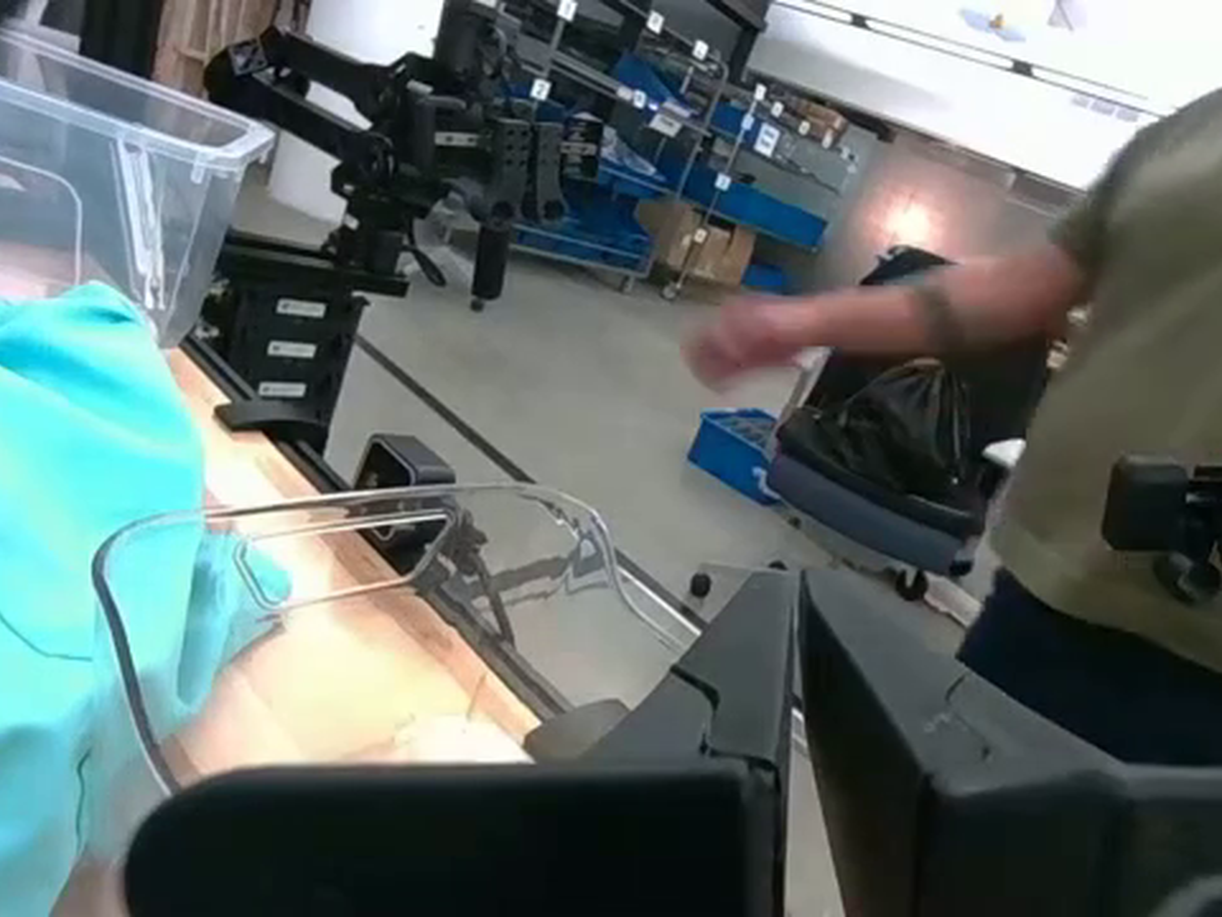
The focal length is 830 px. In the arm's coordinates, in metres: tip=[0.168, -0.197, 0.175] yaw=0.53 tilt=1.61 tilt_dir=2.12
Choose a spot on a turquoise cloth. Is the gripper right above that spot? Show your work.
Turquoise cloth: at (3, 551)
Going straight down, the gripper lands: below the picture
Gap right in the picture ≈ -0.184 m
Gap up in the picture ≈ 0.115 m
Picture right, in the arm's axes = (cos(yaw), sin(yaw)) = (cos(0.53), sin(0.53)) = (0.863, 0.506)
Picture up, in the arm's axes = (-sin(yaw), cos(yaw)) = (-0.506, 0.863)
Move = gap right × picture right + gap up × picture up = -0.184 × (0.863, 0.506) + 0.115 × (-0.506, 0.863) = (-0.217, 0.006) m
Goal = tip + move = (0.168, -0.197) + (-0.217, 0.006) = (-0.049, -0.191) m
Length of the move = √((-0.217)² + 0.006²) = 0.217 m
Lined up (within 0.02 m)? 0.217 ≥ 0.02, so no
